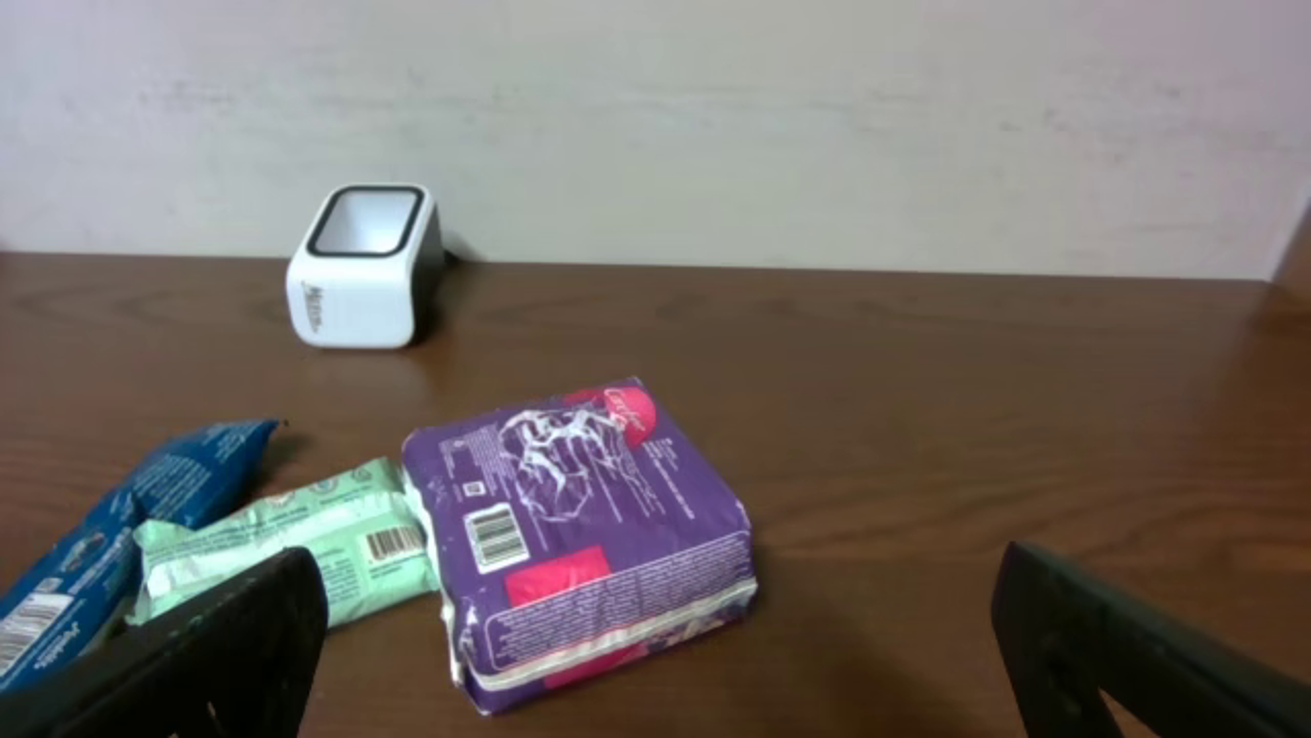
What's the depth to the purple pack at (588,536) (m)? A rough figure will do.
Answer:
0.25m
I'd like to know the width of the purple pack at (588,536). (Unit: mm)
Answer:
118mm
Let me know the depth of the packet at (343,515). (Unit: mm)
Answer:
290mm
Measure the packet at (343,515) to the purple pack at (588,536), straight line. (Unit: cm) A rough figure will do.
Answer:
12cm
